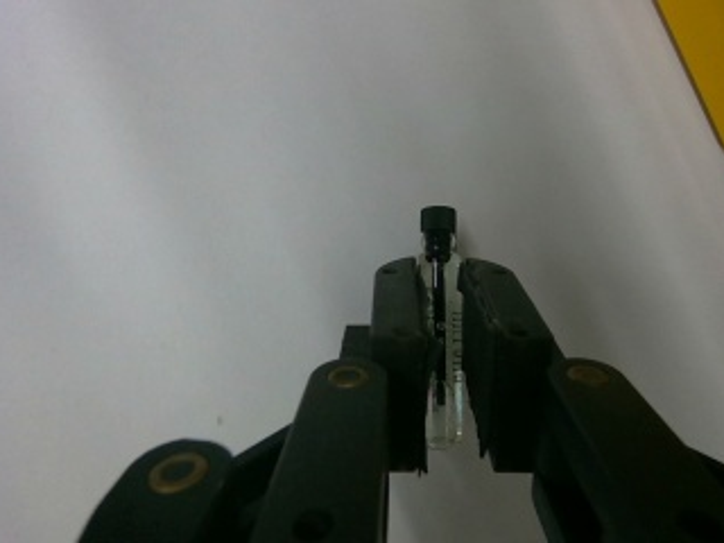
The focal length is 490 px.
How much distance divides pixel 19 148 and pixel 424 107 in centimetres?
10.0

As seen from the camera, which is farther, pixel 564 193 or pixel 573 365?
pixel 564 193

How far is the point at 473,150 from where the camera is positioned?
0.411ft

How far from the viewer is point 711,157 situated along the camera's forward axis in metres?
0.12

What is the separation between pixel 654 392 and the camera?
0.12 metres

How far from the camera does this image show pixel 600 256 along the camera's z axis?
122mm

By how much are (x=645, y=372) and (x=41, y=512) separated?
0.482 ft

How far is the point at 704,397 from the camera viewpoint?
118 millimetres

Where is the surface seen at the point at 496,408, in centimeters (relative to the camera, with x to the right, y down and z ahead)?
(2.1, 2.1, 7.5)

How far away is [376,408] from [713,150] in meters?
0.12

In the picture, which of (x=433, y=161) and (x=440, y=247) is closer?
(x=440, y=247)

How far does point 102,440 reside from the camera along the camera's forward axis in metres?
0.12

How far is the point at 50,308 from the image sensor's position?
12.2 centimetres

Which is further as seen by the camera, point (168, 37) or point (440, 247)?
point (168, 37)

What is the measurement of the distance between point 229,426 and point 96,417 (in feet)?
0.10

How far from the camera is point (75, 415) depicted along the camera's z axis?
11.9cm

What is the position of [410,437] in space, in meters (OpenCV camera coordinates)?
(0.008, 0.026, 0.077)
